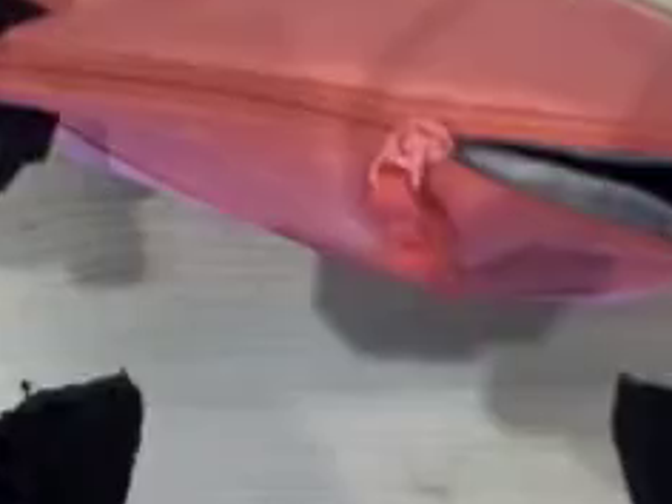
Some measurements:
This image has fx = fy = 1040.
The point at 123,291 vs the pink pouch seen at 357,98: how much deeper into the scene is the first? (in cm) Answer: 13.2
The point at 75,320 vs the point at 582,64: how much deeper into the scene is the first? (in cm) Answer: 14.0
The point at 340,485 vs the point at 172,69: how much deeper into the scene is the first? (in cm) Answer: 11.2
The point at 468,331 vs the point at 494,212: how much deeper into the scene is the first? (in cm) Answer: 9.9
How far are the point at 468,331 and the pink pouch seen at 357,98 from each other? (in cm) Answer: 12.3
